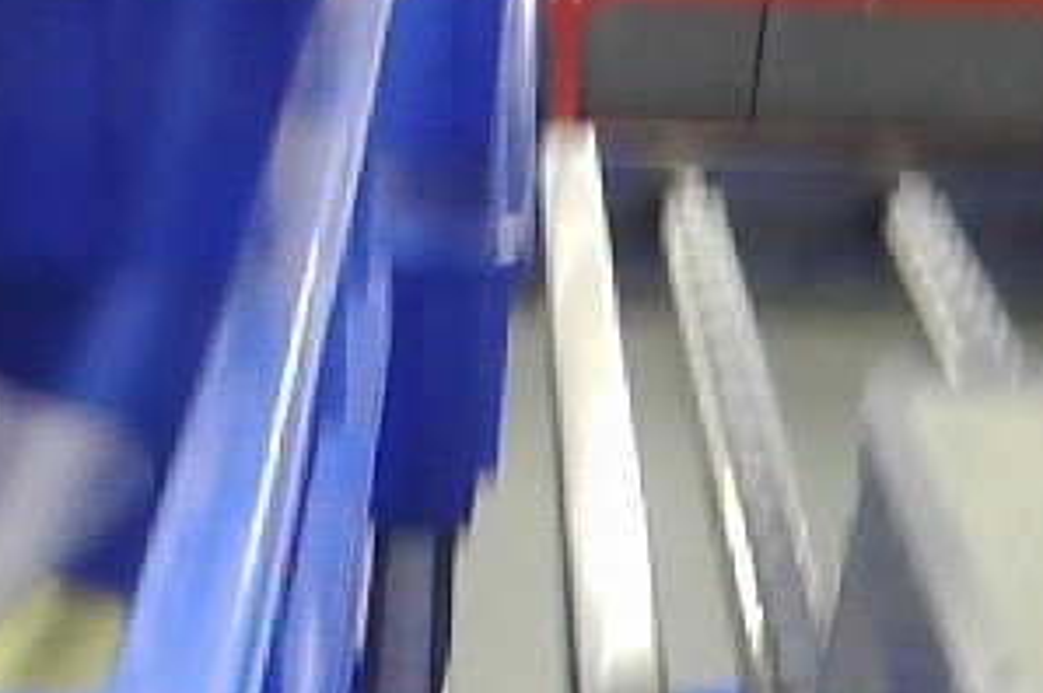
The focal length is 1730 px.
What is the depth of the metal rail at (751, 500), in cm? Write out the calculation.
Physical size ~ 4.5 cm
Opposite edges: (716, 506), (799, 492)
Size in pixels = sqrt((799 - 716)**2 + (506 - 492)**2) = 84 px
Distance = focal length * physical size / size in pixels = 1730 * 4.5 / 84 = 92.7 cm
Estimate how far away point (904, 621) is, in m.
0.44
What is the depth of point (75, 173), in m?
0.67
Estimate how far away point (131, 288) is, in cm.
67.3
